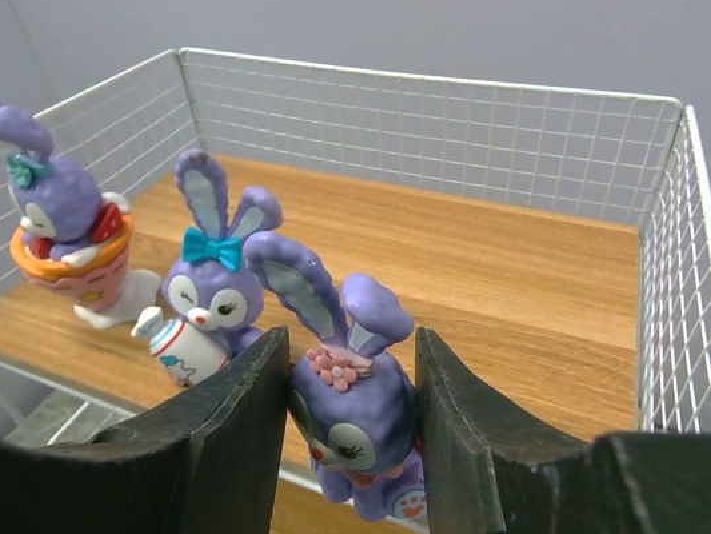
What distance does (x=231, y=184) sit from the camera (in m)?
0.34

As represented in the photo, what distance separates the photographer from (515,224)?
0.29m

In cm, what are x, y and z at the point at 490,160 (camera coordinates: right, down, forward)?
(7.6, -5.9, 29.3)

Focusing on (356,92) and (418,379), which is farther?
(356,92)

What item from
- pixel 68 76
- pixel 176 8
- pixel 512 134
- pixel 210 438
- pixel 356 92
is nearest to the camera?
pixel 210 438

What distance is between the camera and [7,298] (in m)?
0.26

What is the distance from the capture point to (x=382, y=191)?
32.1cm

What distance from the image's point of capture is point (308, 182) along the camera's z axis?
1.095 feet

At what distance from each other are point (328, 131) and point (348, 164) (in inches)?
0.93

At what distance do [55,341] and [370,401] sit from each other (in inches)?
7.09

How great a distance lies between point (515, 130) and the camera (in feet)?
0.91

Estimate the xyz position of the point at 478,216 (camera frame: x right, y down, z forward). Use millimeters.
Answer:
(69, -28, 295)

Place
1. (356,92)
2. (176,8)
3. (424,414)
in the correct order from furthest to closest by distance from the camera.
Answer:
1. (176,8)
2. (356,92)
3. (424,414)

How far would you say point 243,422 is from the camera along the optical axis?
0.09 m

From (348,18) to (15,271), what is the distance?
33.9 cm

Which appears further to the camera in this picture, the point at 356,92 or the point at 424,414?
the point at 356,92

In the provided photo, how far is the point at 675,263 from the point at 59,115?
0.30 metres

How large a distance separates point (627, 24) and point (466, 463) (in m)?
0.42

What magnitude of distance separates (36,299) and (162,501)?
243 millimetres

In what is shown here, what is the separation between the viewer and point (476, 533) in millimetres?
59

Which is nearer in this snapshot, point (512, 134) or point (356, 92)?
point (512, 134)

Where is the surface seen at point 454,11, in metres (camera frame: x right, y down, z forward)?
(0.080, -0.207, 0.424)

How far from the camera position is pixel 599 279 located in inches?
9.75
